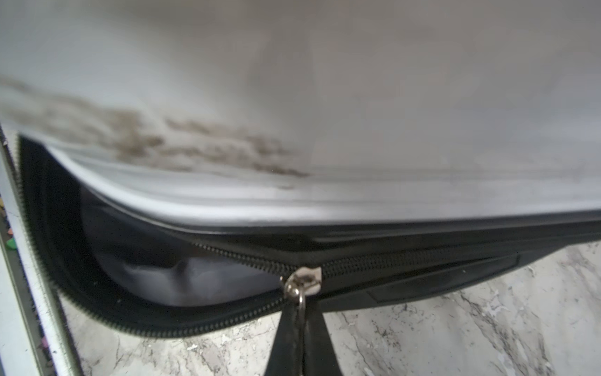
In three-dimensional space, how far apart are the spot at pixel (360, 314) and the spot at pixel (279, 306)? 6.3 in
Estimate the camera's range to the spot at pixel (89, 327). 7.3 in
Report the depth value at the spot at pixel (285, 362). 2.6 in
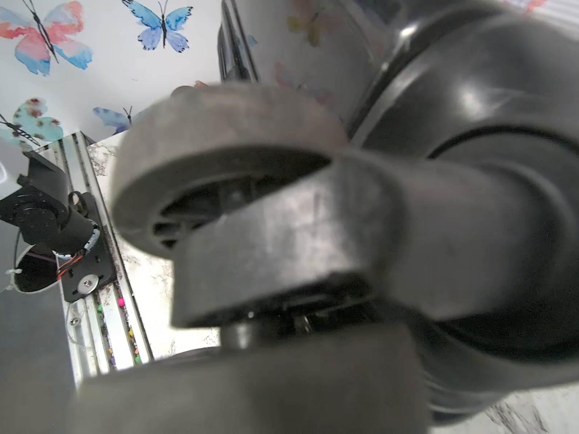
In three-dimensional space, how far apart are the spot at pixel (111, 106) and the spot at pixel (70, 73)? 3.4 in
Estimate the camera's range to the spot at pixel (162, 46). 21.4 in
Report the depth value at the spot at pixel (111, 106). 22.3 in
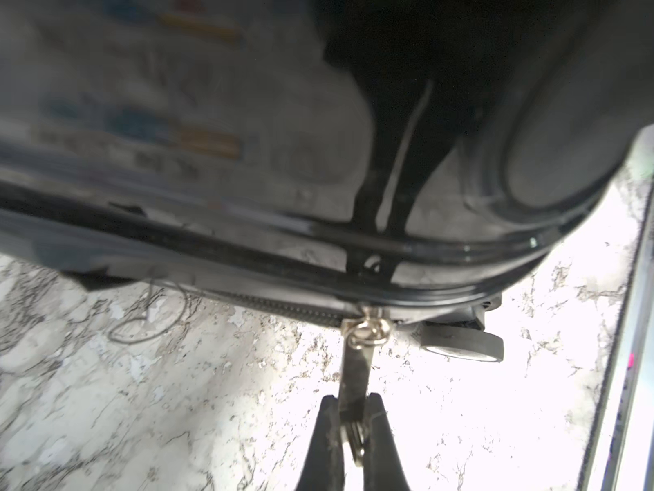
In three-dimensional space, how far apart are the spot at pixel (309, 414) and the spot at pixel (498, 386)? 5.8 in
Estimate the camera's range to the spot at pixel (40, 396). 7.1 in
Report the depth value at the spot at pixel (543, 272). 9.6 in
